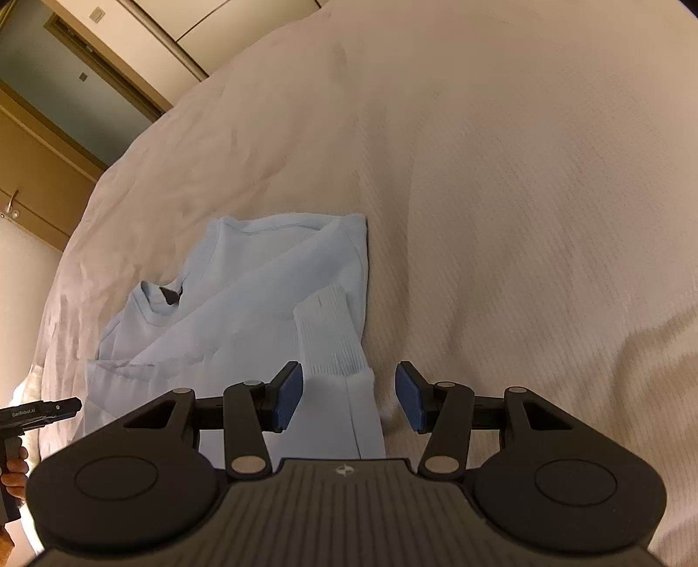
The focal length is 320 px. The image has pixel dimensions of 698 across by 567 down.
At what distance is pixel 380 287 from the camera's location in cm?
21.2

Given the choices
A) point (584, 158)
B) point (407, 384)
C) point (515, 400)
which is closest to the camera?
point (515, 400)

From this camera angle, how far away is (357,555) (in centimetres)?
3.8

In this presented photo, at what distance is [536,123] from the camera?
0.657 feet

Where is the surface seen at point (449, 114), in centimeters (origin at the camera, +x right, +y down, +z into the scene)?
(9.2, -16.3, 24.3)

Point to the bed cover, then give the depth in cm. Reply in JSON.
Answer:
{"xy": [523, 174], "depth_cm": 19.2}

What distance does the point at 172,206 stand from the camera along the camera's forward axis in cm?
45.1

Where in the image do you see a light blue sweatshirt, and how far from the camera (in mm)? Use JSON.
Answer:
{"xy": [244, 296], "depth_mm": 252}

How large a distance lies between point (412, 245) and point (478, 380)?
0.320 ft

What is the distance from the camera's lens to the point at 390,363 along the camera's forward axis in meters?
0.19

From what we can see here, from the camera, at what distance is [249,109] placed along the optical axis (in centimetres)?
45.7

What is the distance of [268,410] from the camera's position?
0.311ft

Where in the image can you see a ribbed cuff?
(330, 336)

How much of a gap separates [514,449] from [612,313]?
128 mm

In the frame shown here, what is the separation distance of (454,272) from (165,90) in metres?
2.07

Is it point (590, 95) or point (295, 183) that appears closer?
point (590, 95)

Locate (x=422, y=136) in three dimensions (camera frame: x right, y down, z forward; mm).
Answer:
(65, -137, 244)

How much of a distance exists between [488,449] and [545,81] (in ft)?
1.00

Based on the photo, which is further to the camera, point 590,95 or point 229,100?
point 229,100

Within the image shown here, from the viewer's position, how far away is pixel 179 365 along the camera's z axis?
268 mm
